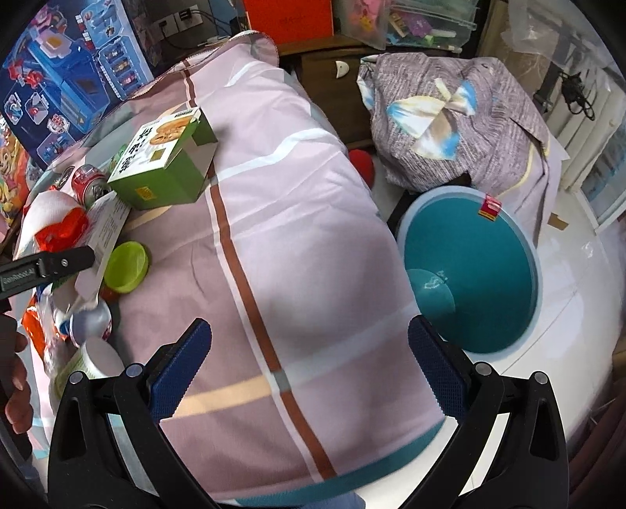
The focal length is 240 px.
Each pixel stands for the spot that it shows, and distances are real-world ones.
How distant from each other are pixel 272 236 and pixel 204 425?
0.165 m

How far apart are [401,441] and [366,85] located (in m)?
0.532

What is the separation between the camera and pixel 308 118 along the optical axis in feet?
0.792

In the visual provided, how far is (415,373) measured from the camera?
142 mm

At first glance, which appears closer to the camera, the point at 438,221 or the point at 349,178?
the point at 349,178

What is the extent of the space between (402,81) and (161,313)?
45.7cm

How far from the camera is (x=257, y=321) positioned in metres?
0.171

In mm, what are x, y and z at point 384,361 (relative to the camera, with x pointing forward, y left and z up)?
(147, -52, -75)

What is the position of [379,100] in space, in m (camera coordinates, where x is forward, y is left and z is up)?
(0.337, -0.118, 0.256)

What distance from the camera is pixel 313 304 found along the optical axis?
0.551ft

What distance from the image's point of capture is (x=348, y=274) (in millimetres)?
173

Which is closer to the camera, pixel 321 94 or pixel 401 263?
pixel 401 263

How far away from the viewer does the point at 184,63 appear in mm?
334

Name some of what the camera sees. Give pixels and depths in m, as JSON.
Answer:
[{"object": "green lid", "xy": [127, 266], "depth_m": 0.195}, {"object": "teal trash bin", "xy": [473, 269], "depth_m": 0.368}]

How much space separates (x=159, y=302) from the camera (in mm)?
183

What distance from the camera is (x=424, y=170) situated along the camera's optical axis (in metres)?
0.298

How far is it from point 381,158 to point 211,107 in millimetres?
289

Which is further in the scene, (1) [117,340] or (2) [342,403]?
(1) [117,340]
